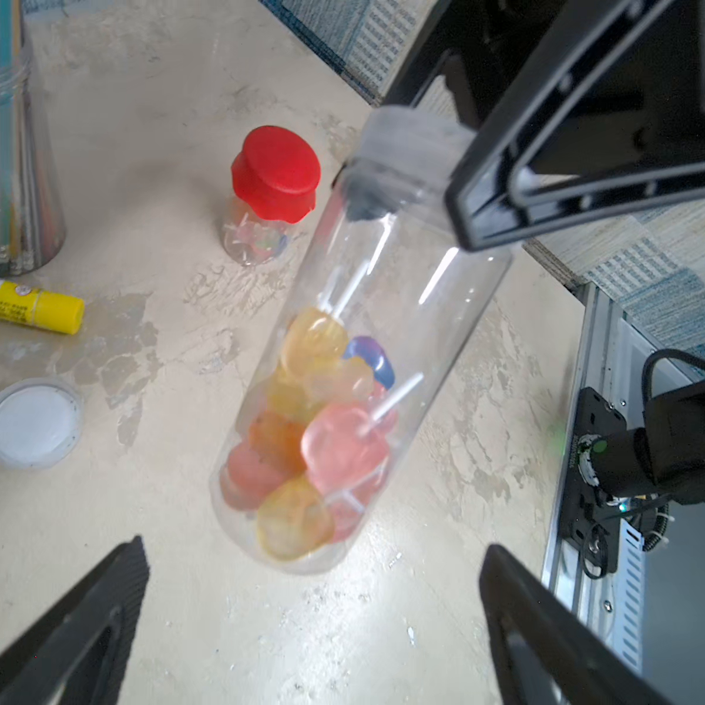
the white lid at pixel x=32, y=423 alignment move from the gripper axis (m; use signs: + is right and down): [-0.183, 0.072]
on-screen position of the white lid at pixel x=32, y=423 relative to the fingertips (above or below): above
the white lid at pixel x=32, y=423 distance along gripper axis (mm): 145
